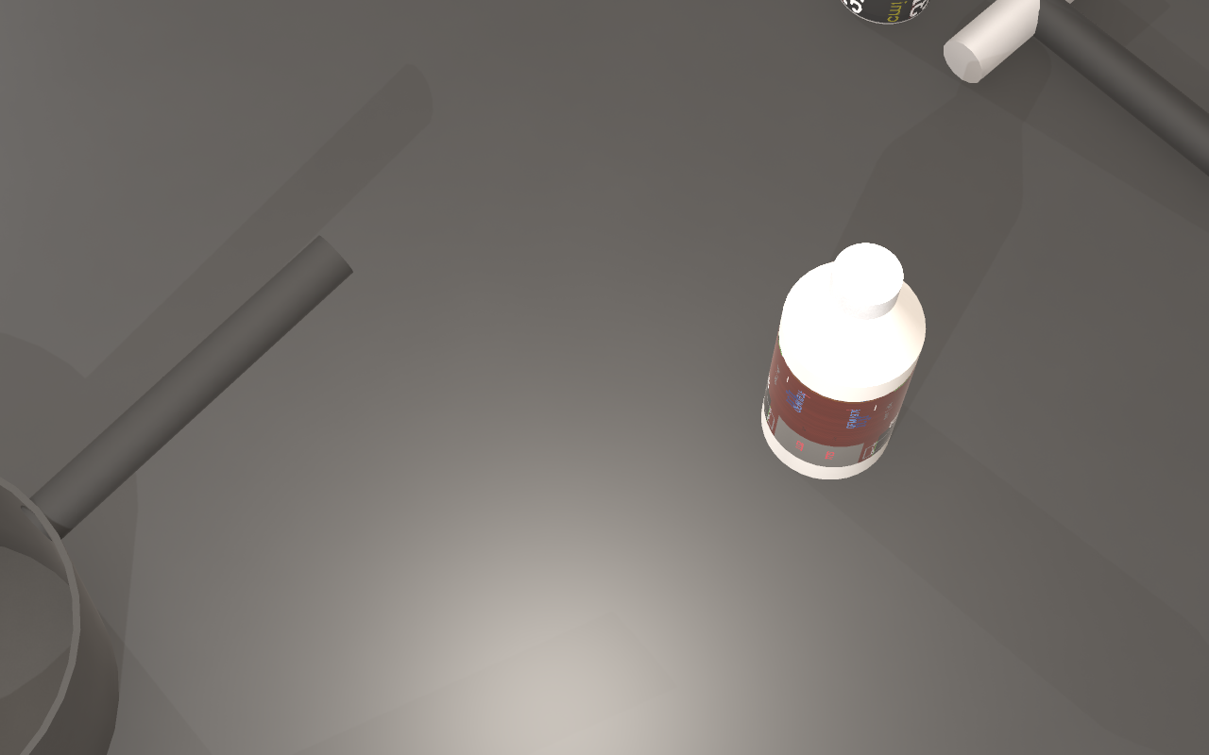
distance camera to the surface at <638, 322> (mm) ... 1007
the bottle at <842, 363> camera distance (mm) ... 875
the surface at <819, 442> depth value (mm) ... 935
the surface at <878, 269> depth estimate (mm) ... 855
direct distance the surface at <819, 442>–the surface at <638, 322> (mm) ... 123
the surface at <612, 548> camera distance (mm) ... 954
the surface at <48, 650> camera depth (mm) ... 922
